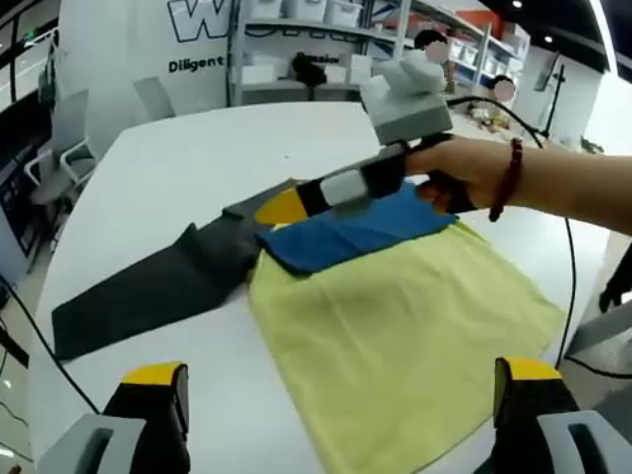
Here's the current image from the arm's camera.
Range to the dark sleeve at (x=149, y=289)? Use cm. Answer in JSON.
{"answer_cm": 26.3}
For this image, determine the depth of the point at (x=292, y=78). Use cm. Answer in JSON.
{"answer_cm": 214.6}
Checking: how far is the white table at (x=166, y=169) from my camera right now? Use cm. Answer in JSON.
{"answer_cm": 50.1}
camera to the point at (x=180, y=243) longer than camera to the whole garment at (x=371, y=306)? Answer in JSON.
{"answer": true}
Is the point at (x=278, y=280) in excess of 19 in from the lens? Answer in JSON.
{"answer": false}
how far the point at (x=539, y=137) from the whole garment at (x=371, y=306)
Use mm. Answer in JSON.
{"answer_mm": 2034}
